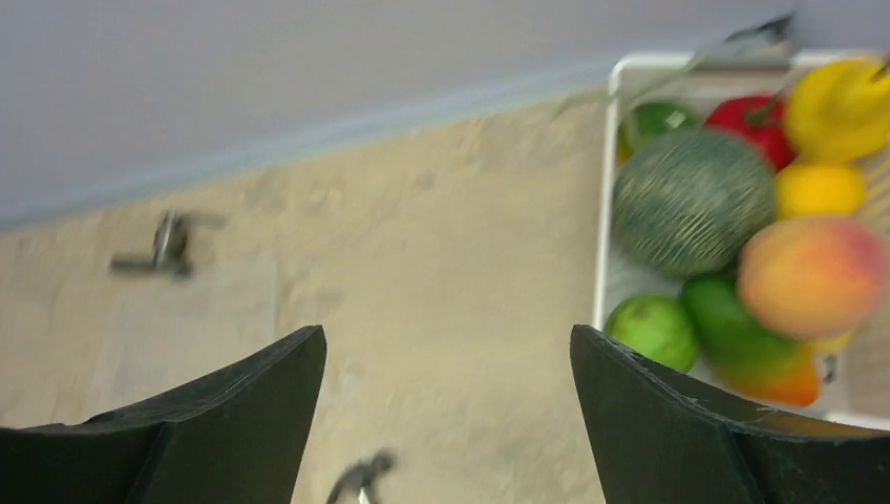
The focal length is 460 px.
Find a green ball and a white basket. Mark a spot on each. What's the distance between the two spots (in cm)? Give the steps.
Green ball: pixel (653, 330), depth ≈ 32.8 cm
White basket: pixel (607, 210), depth ≈ 35.8 cm
Difference in the image plane ≈ 9.2 cm
Depth difference = 35.8 - 32.8 = 3.0 cm
Straight-line distance = √(difference in the image plane² + depth difference²) = √(9.2² + 3.0²) = 9.7 cm
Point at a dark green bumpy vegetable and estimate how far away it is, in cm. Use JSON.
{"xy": [693, 200], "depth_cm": 31.3}
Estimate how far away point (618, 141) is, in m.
0.410
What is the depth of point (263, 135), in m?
0.551
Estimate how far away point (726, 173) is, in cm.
31.0
